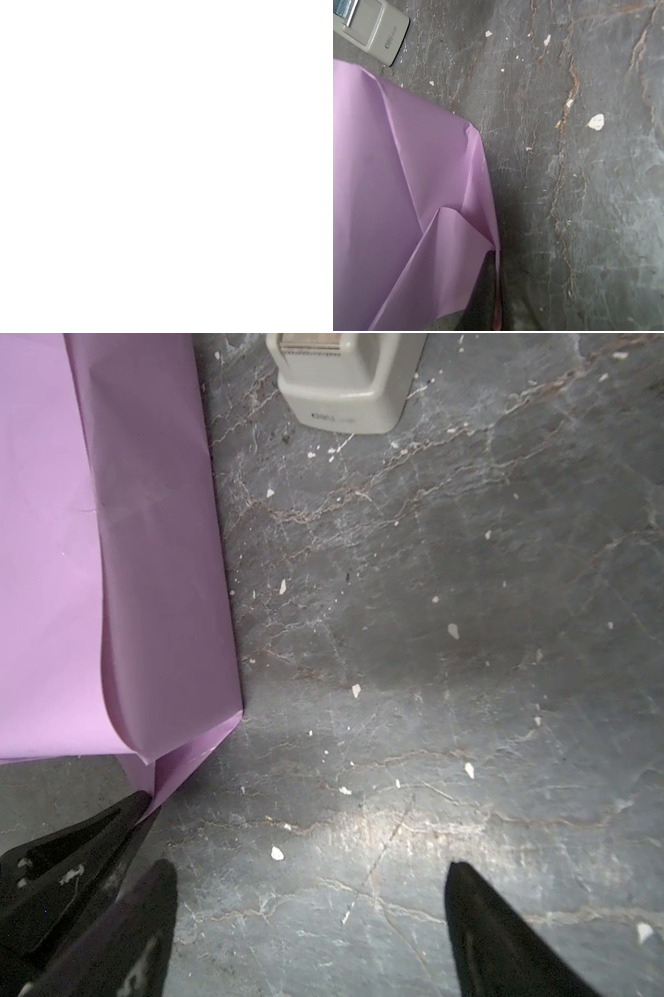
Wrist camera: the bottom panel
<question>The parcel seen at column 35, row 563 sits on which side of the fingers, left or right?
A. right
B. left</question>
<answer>B. left</answer>
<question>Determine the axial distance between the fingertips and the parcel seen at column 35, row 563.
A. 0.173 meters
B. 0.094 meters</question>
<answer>B. 0.094 meters</answer>
